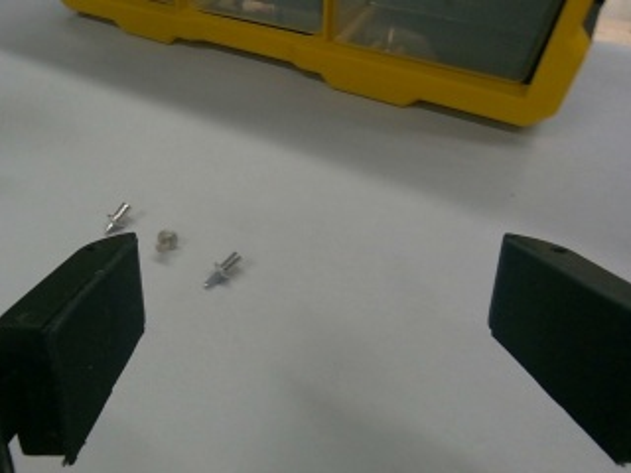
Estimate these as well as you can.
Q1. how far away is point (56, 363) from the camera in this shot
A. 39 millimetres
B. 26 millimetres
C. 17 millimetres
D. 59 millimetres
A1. D. 59 millimetres

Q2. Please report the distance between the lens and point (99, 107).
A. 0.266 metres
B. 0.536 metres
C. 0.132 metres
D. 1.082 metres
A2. A. 0.266 metres

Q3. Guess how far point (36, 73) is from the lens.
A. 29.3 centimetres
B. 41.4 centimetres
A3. A. 29.3 centimetres

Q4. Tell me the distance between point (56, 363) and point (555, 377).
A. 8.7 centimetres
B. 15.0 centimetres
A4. A. 8.7 centimetres

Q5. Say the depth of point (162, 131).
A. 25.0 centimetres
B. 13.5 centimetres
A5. A. 25.0 centimetres

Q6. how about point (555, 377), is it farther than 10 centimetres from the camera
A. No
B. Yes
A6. A. No

